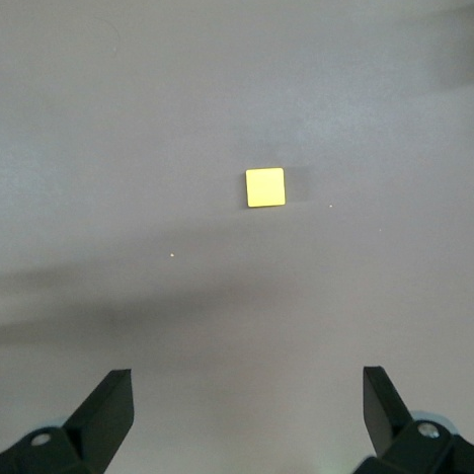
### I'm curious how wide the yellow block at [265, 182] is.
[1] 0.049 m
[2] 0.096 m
1

